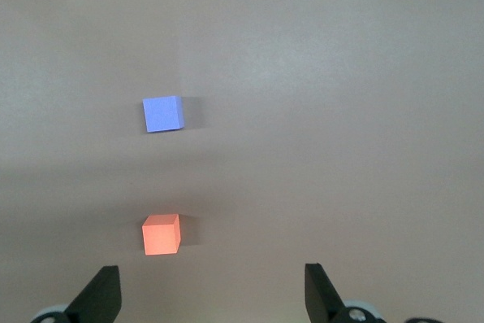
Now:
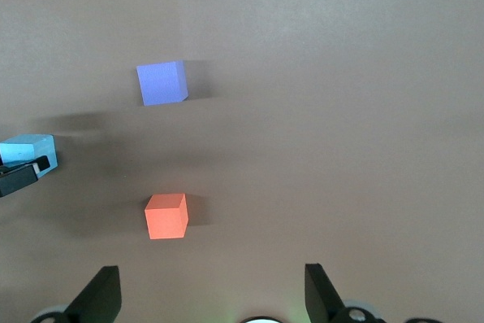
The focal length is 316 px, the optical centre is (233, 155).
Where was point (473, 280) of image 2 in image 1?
[442, 296]
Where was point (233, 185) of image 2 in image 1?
[222, 206]
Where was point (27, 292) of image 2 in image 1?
[18, 317]
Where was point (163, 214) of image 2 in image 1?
[159, 230]
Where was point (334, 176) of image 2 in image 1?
[311, 198]
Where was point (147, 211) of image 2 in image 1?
[144, 227]
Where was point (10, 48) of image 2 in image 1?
[35, 85]
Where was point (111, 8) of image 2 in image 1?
[124, 54]
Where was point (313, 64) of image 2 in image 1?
[288, 101]
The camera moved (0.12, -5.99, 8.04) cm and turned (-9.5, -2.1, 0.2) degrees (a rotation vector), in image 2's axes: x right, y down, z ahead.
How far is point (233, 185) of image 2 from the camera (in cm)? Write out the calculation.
In image 1: (222, 206)
Lens distortion: small
With the camera's turn undone = (222, 206) rotated by (9.5, 2.1, -0.2) degrees = (234, 153)
Shift in y = 153 - 185 = -32 px
Pixels from centre = 153 - 155 = -2 px
Depth = (focal length * move down - pixels from centre * move ahead) / shift = (316 * (-5.99) - (-2) * 8.04) / (-32) = (-1892.84 - (-16.08)) / (-32) = -1876.76 / (-32) = 58.6 cm
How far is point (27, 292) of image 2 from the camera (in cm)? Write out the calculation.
In image 1: (18, 317)
Lens distortion: small
With the camera's turn undone = (18, 317) rotated by (9.5, 2.1, -0.2) degrees = (48, 253)
Shift in y = 253 - 292 = -39 px
Pixels from centre = 253 - 155 = 98 px
Depth = (focal length * move down - pixels from centre * move ahead) / shift = (316 * (-5.99) - 98 * 8.04) / (-39) = (-1892.84 - 787.92) / (-39) = -2680.76 / (-39) = 68.7 cm
